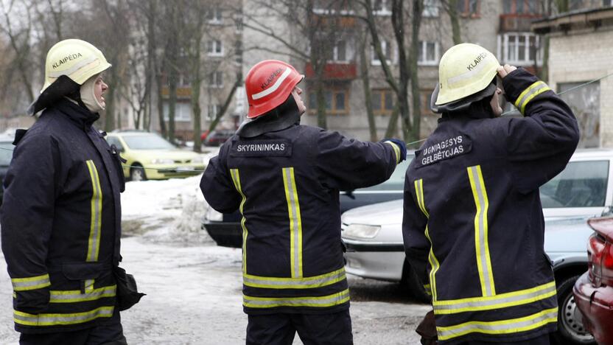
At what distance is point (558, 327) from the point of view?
601 centimetres

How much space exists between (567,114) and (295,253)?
52.8 inches

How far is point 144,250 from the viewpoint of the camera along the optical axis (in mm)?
11617

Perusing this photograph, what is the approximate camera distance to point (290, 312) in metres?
3.82

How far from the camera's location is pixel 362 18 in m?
22.3

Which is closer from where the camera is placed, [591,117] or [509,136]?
[509,136]

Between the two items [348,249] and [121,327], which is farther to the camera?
[348,249]

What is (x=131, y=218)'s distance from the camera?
15.1 meters

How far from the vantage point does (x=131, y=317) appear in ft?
22.5

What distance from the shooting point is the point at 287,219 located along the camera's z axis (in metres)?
3.80

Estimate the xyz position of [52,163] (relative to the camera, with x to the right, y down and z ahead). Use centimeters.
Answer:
(-112, -4, 366)

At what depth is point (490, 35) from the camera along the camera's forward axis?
5088cm

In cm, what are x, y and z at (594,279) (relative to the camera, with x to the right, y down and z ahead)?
(170, 63, 491)

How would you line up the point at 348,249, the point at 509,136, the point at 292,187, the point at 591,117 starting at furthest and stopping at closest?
the point at 591,117, the point at 348,249, the point at 292,187, the point at 509,136

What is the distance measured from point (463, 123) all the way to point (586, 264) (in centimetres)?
319

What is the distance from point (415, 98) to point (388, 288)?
57.3ft

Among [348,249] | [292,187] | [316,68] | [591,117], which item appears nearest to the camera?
[292,187]

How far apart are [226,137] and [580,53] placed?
4069 centimetres

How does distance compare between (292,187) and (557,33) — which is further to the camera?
(557,33)

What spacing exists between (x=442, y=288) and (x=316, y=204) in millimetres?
797

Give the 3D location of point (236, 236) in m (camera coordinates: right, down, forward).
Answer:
(-0.81, 0.74, 9.70)

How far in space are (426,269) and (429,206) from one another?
1.12 ft

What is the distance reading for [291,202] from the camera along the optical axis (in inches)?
149
